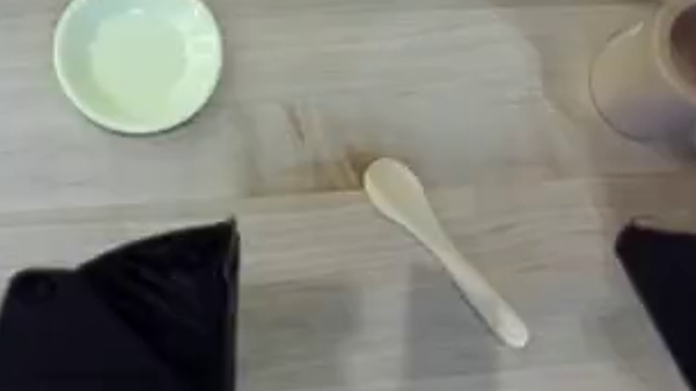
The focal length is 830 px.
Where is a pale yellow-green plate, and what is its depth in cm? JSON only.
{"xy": [140, 46], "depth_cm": 40.5}
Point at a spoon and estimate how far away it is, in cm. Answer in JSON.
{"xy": [394, 188], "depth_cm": 40.4}
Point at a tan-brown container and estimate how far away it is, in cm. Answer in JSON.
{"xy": [685, 65], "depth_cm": 40.7}
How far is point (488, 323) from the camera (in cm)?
39.9
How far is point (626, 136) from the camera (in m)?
0.427
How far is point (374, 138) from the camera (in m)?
0.413
